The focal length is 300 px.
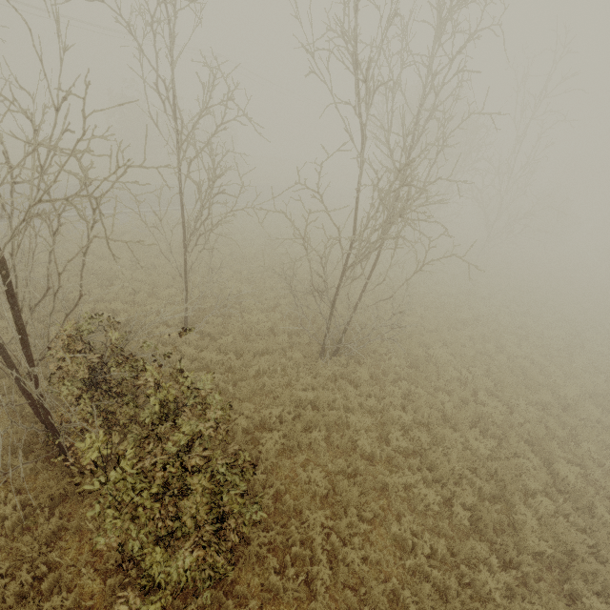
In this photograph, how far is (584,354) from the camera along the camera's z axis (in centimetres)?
1531

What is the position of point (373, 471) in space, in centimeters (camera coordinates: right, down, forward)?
(174, 424, 778)

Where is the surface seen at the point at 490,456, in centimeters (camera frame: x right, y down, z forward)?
(541, 441, 890)

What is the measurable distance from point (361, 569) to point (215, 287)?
11156mm

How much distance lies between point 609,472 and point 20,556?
14.8 m

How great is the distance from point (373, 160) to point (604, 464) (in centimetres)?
2118

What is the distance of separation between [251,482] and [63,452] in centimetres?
384

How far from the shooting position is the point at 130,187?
24.7 meters

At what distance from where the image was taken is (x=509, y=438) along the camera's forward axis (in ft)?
29.1

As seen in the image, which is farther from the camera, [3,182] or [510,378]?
[510,378]

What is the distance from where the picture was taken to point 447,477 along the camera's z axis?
25.3ft

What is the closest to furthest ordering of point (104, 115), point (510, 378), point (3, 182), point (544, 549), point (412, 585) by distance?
point (3, 182), point (412, 585), point (544, 549), point (510, 378), point (104, 115)

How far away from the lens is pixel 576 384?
41.2ft

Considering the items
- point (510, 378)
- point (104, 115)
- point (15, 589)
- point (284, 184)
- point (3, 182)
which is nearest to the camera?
point (3, 182)

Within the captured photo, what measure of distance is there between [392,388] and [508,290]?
1529 centimetres

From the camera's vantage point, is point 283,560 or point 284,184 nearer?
point 283,560

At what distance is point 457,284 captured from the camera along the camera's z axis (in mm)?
20156

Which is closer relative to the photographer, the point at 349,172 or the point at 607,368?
the point at 607,368

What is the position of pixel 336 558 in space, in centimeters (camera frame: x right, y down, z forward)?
(64, 507, 611)
